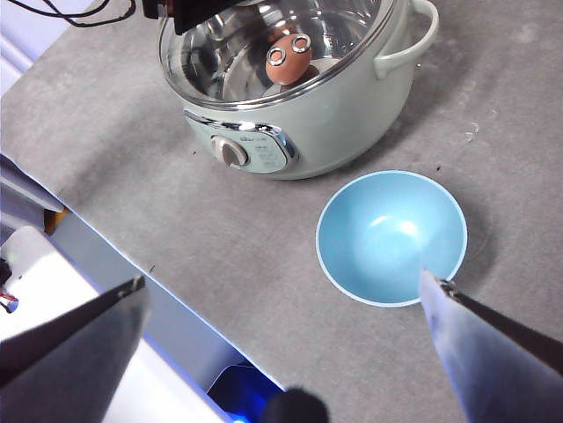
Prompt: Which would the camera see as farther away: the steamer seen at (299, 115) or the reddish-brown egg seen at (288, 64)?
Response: The reddish-brown egg is more distant.

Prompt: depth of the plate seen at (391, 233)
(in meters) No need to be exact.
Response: That's 0.37 m.

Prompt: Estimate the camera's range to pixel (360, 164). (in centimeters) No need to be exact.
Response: I'd say 43 cm.

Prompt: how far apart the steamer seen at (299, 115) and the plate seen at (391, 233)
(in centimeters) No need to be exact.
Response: That's roughly 14 cm.

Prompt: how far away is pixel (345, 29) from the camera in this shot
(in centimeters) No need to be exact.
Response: It's roughly 44 cm from the lens.

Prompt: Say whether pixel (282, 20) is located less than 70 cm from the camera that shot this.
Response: yes

